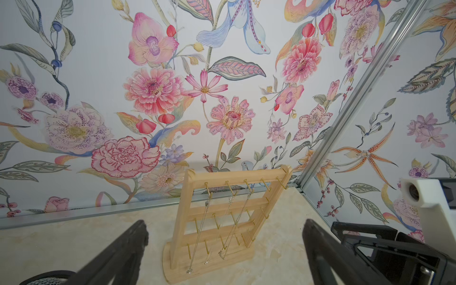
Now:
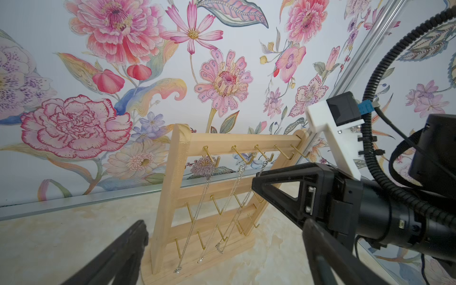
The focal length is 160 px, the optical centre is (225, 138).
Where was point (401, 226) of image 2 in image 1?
moved
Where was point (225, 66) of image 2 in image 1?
[230, 108]
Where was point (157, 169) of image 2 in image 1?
[177, 185]
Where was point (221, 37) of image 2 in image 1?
[226, 88]
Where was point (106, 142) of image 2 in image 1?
[142, 166]
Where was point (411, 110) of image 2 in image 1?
[413, 140]
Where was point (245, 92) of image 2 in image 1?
[249, 124]
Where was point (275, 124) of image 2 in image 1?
[280, 148]
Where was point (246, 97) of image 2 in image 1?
[250, 128]
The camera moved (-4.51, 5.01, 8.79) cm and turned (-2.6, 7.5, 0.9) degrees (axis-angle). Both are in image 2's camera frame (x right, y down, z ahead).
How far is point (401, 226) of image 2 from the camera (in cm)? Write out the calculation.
Same point in image 1: it moved, so can't triangulate
Depth ≈ 14.1 cm
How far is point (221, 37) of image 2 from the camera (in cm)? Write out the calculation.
Same point in image 1: (226, 88)
Lens distortion: small, but non-square pixels can throw off triangulation
Depth ≈ 31.8 cm
